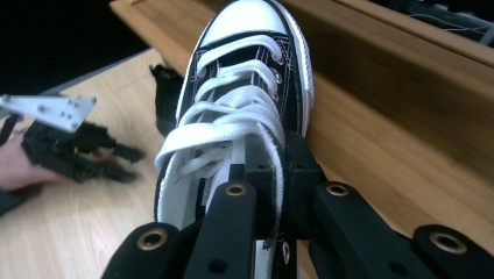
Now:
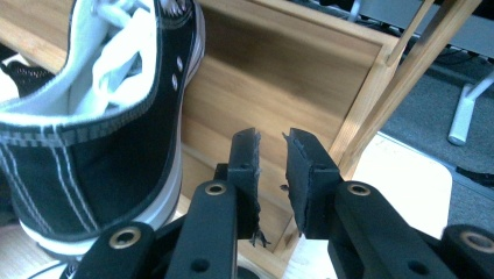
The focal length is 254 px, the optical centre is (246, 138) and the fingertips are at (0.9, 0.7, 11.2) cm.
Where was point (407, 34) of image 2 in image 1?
out of view
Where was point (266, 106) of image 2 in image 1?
[417, 169]
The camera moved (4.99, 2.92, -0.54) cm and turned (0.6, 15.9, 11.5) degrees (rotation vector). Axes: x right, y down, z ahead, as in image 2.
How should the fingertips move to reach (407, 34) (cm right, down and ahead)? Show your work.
Same point in image 1: out of view, so can't triangulate
Estimated depth ≈ 21.2 cm
Right of the camera ≈ 13.5 cm
Down from the camera ≈ -8.9 cm
Offset = (right, down, depth) - fingertips = (13.5, -8.9, 21.2) - (0.9, 0.7, 11.2) = (12.6, -9.6, 10.0) cm
If I closed now, would that point be between the fingertips? no
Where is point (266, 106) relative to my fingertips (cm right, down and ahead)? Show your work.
Same point in image 1: (417, 169)
Lens distortion: small
Corrected for the turn = (417, 169) rotated by (-0.6, -15.9, -11.5) degrees = (332, 144)
Disparity in x = 332 - 266 = 66 px
Pixels from centre = 332 - 246 = 86 px
Depth = (focal length × move right - pixels from centre × move ahead) / disparity = (254 × 4.99 - 86 × (-0.54)) / 66 = (1267.46 - (-46.44)) / 66 = 1313.9 / 66 = 19.9 cm
Right of the camera = (x - centre x) × depth / focal length = (266 - 246) × 19.9 / 254 = 1.6 cm
Down from the camera = (y - centre y) × depth / focal length = (106 - 138) × 19.9 / 254 = -2.5 cm
Offset = (right, down, depth) - fingertips = (1.6, -2.5, 19.9) - (0.9, 0.7, 11.2) = (0.7, -3.2, 8.7) cm
If I closed now, would that point be between the fingertips? no
